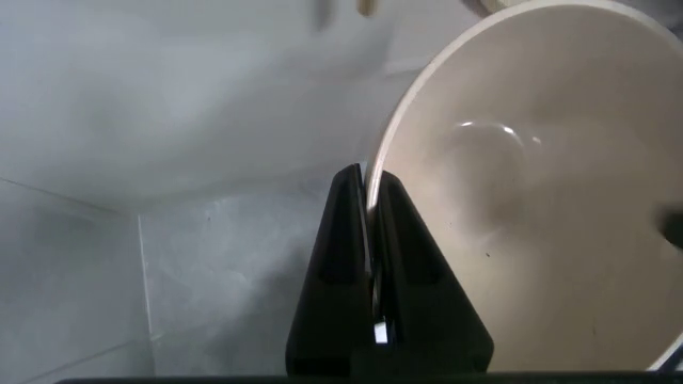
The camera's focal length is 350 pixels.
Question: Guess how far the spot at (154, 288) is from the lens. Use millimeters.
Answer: 687 mm.

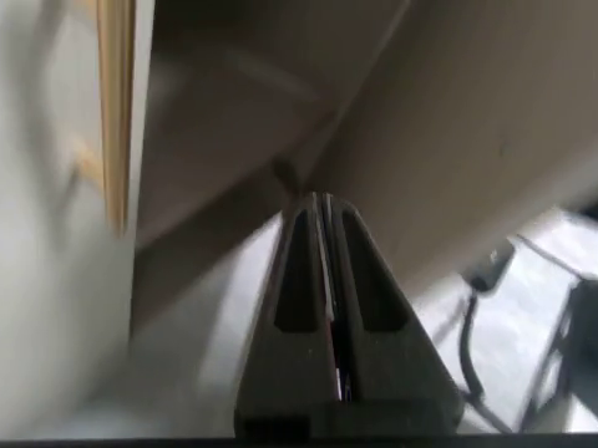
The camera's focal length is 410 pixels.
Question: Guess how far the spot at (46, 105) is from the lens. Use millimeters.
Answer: 140 mm.

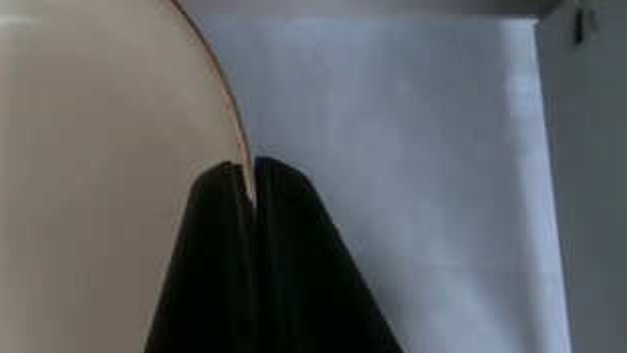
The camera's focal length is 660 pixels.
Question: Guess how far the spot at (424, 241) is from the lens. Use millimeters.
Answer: 778 mm.

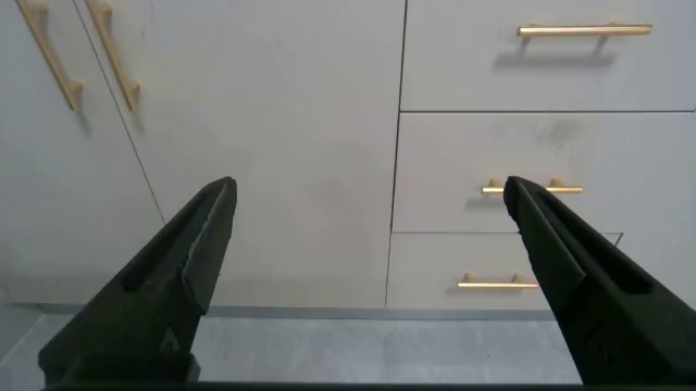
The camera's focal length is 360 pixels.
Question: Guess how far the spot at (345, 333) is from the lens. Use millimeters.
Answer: 815 mm.

